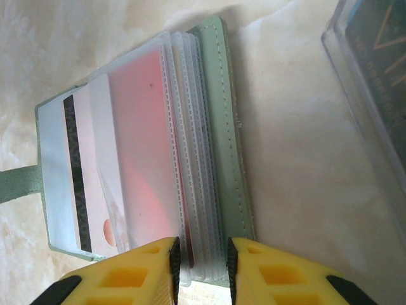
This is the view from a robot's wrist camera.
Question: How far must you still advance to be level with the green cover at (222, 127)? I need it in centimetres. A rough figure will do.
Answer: 2 centimetres

